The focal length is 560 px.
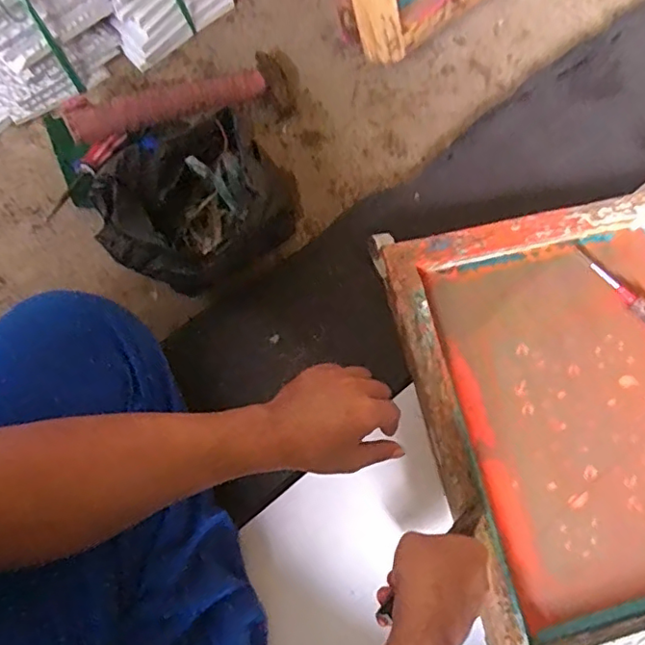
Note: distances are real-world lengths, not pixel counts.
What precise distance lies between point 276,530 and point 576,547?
31.3 centimetres

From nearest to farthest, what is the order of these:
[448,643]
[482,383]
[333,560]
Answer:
1. [448,643]
2. [333,560]
3. [482,383]

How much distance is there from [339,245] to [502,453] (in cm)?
29.3

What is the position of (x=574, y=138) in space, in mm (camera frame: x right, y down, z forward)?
(321, -235, 719)

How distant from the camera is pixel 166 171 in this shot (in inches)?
22.66

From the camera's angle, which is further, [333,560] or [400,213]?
[400,213]

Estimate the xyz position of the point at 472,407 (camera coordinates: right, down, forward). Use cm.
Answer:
(16.8, 9.5, 63.2)

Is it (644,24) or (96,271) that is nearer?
(96,271)

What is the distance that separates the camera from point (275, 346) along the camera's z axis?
0.632m

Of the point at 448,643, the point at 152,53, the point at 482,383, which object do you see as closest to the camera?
the point at 448,643

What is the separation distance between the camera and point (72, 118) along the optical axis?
61.0 centimetres

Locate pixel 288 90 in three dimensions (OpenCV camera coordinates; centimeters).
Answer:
(-4.4, -29.7, 72.3)

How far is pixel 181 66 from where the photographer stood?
735 mm

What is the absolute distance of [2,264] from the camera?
64.9 cm

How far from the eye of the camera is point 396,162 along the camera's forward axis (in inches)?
28.06

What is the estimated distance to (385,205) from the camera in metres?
0.663

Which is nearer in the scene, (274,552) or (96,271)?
(274,552)

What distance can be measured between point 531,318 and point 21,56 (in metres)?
0.631

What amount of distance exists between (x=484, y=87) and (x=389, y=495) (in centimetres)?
51.9

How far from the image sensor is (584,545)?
59.1 centimetres

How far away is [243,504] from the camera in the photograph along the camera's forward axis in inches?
22.93

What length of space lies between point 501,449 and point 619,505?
0.136 m

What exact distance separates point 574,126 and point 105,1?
58.2cm
